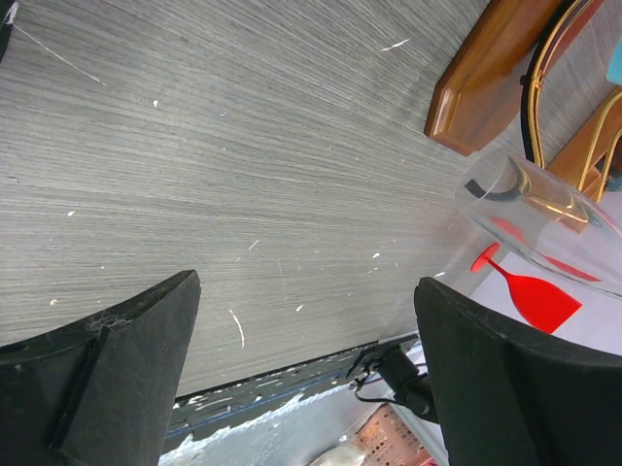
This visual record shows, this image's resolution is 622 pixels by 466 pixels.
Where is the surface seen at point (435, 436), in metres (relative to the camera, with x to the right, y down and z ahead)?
(0.322, 0.521, 0.971)

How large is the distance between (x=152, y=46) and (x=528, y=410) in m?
0.19

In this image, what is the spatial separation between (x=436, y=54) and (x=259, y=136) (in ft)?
0.50

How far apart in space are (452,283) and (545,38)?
18.91 inches

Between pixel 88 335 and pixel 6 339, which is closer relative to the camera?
pixel 88 335

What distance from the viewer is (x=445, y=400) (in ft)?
0.38

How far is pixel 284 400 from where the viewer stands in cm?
56.3

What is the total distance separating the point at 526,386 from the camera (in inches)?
2.86

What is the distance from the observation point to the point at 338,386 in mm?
689

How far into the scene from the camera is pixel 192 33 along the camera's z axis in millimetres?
175

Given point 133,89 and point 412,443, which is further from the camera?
point 412,443

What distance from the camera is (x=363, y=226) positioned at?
0.38 m

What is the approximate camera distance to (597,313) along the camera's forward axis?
756mm

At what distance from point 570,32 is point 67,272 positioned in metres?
0.43

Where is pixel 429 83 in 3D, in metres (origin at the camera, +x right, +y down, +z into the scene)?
(0.093, -0.118, 0.297)

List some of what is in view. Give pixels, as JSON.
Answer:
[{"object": "clear glass", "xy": [544, 209]}]

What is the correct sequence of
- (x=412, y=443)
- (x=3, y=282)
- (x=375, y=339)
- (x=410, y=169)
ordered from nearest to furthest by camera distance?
(x=3, y=282), (x=410, y=169), (x=375, y=339), (x=412, y=443)

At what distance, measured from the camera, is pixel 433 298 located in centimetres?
12.7
